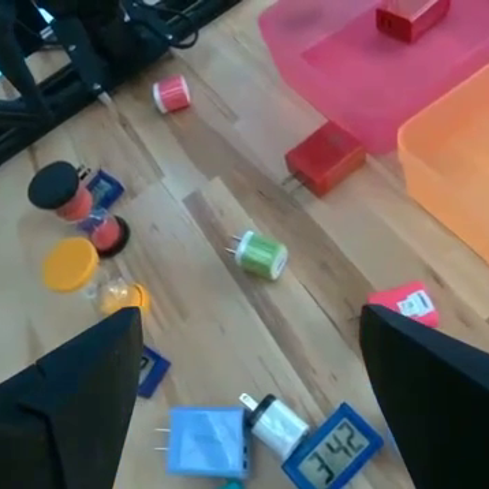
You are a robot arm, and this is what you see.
For the red plug block at (328, 155) versus the pink block at (404, 299) in the camera frame, the vertical direction is up.
Pushing the pink tray at (368, 77) to the pink block at (404, 299) moves it, in depth from the camera, closer
If the red plug block at (328, 155) were picked up and set down at the pink block at (404, 299), it would have traveled across the image to the right.
To bring the pink tray at (368, 77) to the horizontal middle of the image, push it to the left.
The way the pink block at (404, 299) must go, vertically in the frame, to land at the pink tray at (368, 77) is up.
